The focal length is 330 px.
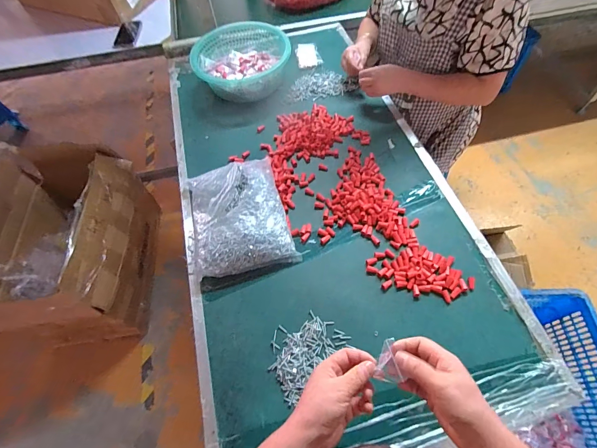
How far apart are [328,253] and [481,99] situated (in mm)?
592

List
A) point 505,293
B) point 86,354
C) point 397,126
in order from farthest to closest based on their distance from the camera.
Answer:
point 86,354 → point 397,126 → point 505,293

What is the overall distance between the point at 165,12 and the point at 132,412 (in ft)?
4.929

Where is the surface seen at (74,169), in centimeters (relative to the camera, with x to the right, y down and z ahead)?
(-103.9, -25.6, 155.6)

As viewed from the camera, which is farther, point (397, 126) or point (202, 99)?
point (202, 99)

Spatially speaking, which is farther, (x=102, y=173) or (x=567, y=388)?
(x=102, y=173)

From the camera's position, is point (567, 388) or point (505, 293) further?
point (505, 293)

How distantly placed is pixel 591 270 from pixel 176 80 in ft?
6.033

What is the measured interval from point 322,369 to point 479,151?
1.728 m

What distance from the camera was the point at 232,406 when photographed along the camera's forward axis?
56.2cm

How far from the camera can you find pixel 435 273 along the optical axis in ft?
2.075

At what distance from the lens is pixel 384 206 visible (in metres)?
0.713

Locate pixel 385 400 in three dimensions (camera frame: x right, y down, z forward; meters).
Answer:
(0.144, 0.289, 0.539)

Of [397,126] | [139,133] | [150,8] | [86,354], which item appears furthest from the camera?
[139,133]

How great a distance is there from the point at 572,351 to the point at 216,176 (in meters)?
1.226

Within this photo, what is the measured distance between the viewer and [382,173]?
77.6 centimetres

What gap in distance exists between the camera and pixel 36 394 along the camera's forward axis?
135.7cm

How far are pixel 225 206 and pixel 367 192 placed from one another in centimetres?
31.6

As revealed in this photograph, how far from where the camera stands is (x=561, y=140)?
5.753ft

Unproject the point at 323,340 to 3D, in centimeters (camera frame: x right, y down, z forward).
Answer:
(4.6, 20.9, 59.4)

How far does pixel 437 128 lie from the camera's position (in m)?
0.975

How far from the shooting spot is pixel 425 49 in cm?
81.2

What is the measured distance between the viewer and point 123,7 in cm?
118.7
